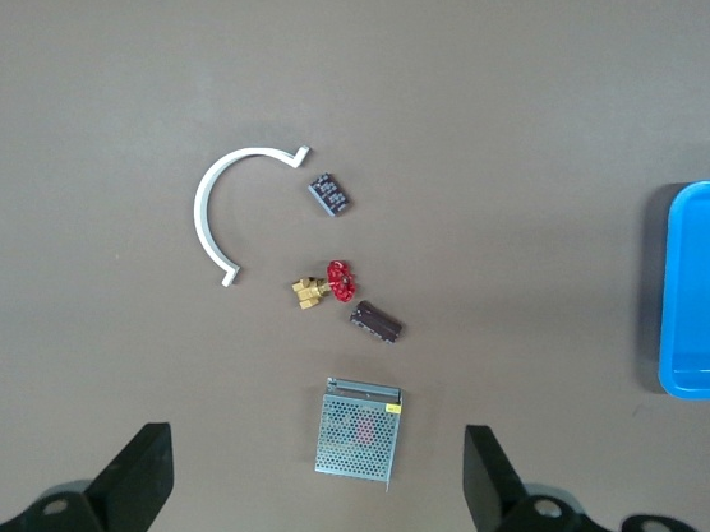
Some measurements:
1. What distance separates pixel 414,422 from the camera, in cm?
about 66.3 centimeters
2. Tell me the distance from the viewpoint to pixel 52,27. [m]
about 0.597 meters
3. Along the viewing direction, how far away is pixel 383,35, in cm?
about 57.7 centimeters
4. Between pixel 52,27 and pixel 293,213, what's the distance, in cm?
about 37.2 centimeters
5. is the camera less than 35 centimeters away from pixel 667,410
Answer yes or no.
no
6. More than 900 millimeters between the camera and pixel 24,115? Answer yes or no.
no
